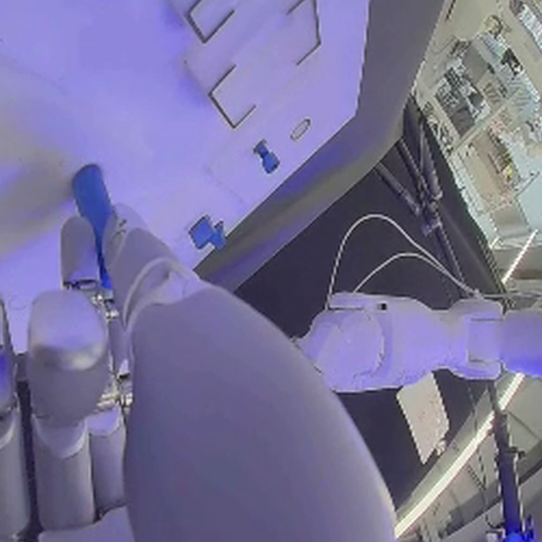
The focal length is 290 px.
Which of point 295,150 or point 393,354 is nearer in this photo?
point 295,150

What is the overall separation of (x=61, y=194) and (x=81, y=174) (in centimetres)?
1.7

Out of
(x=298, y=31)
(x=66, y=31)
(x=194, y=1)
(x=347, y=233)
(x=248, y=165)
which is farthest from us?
(x=347, y=233)

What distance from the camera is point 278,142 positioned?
0.265m

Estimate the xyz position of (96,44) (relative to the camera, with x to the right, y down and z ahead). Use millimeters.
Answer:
(-61, -74, 89)

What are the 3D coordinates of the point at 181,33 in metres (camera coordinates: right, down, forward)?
(-0.035, -0.088, 0.115)

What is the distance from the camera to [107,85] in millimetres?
106

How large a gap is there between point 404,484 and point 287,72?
1.338 meters

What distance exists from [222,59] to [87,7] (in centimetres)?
6.5

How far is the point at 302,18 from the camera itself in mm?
135

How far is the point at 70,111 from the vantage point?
0.323ft

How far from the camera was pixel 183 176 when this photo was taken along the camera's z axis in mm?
201

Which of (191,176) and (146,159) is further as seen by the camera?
(191,176)

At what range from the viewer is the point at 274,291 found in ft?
2.677

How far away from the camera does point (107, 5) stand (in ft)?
0.266

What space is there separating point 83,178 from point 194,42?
7.5 cm

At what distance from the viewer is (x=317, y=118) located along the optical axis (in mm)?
287

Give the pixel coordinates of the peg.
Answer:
(92, 204)
